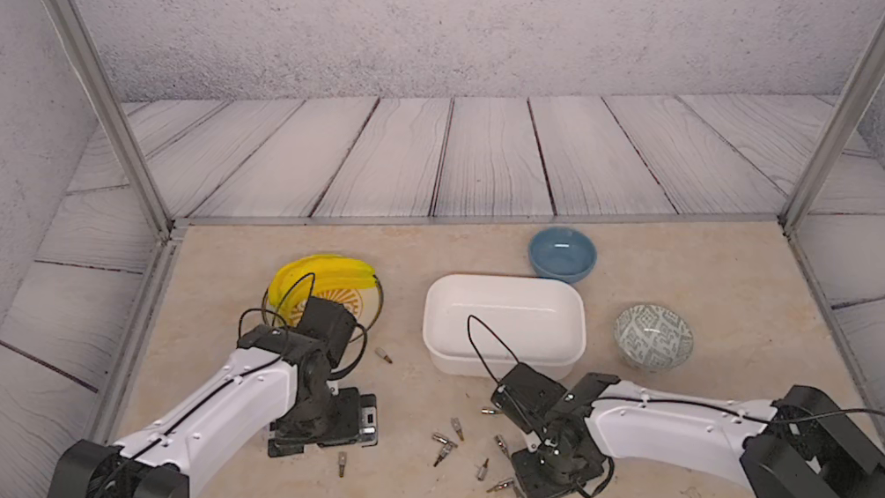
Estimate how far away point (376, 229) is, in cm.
123.1
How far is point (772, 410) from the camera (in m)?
0.524
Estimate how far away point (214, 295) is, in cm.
113.1
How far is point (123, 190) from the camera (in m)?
1.146
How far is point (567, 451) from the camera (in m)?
0.679
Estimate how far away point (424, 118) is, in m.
1.107
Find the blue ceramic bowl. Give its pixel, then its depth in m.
(568, 254), 1.151 m
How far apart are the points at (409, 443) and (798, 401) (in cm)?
56.1
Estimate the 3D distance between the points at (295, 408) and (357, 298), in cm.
47.5
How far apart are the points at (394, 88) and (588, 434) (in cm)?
65.1
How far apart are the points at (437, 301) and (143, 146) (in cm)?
57.2
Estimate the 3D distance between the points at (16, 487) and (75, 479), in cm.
51.1
